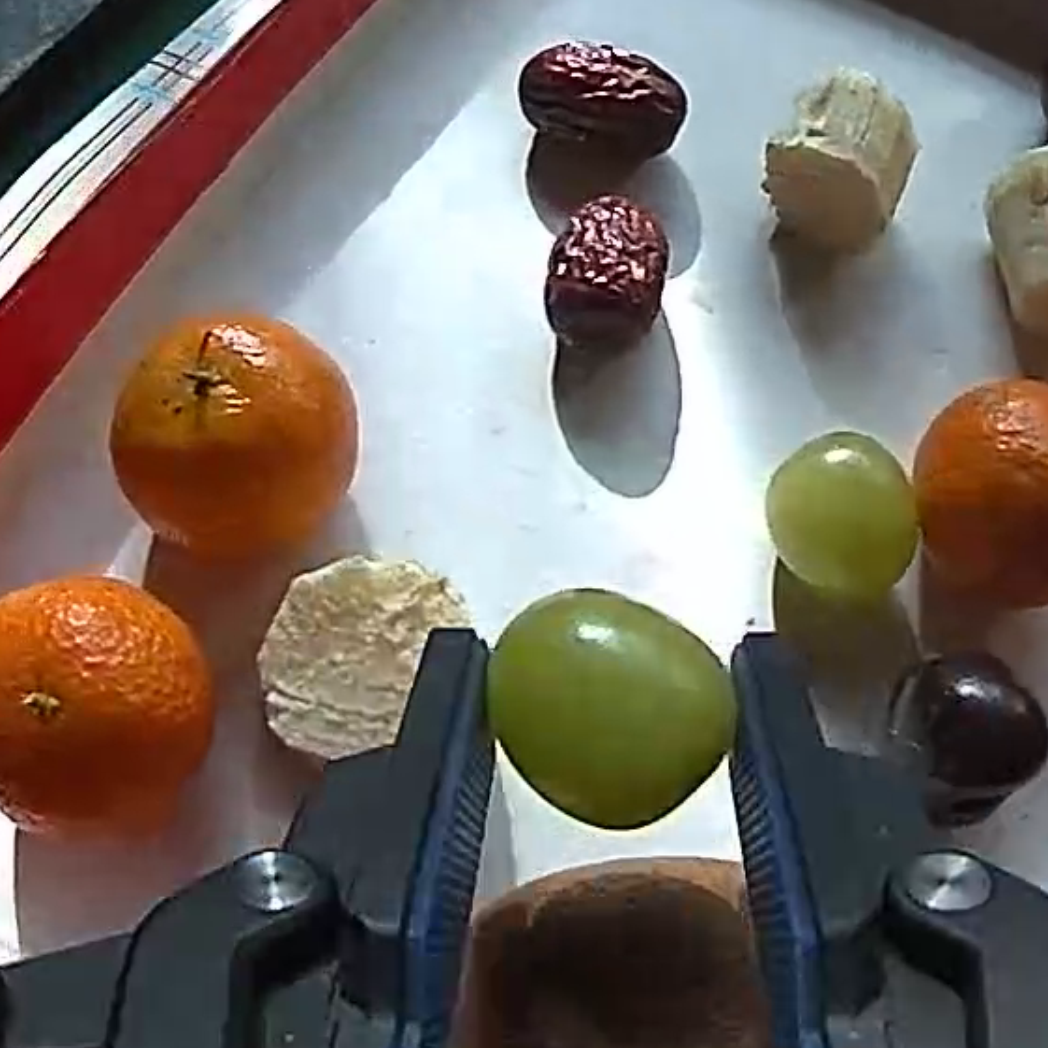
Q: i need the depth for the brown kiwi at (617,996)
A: ~11.3 centimetres
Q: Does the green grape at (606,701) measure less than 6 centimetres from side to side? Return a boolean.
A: true
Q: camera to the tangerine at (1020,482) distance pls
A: ~16.4 centimetres
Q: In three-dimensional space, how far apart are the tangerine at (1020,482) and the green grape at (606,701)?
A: ~8.4 centimetres
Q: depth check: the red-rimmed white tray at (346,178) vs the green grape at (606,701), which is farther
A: the red-rimmed white tray
